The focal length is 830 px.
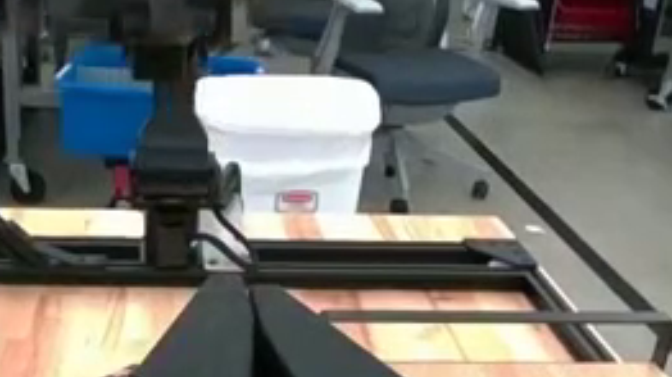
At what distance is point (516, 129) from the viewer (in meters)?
3.739

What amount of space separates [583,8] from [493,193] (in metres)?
1.753

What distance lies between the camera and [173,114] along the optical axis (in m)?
0.759

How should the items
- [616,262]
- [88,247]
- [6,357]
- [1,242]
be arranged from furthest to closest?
[616,262]
[88,247]
[1,242]
[6,357]

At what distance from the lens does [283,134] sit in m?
1.850

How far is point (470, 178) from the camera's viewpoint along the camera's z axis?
126.02 inches

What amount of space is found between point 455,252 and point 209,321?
851mm

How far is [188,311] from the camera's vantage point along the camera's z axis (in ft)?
0.303

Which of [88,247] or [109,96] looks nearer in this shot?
[88,247]

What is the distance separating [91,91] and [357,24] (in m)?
1.180

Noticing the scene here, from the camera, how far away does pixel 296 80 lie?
1996mm

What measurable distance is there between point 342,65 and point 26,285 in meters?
2.129

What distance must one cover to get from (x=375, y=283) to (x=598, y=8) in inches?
152.83

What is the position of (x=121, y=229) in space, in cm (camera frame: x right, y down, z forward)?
(-24.3, 4.6, 91.1)

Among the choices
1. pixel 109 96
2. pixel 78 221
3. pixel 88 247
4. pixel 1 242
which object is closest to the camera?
pixel 1 242

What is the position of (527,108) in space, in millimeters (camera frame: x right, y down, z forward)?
(840, -366, 4020)

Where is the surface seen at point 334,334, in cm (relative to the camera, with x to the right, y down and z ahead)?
(-0.1, 1.5, 9.0)

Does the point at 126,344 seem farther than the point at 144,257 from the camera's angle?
No

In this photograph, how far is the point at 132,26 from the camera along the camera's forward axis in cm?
41.3

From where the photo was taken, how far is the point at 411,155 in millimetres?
3348

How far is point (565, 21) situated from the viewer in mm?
4418

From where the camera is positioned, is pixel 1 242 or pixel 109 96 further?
pixel 109 96

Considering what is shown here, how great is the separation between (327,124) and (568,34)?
9.417 ft
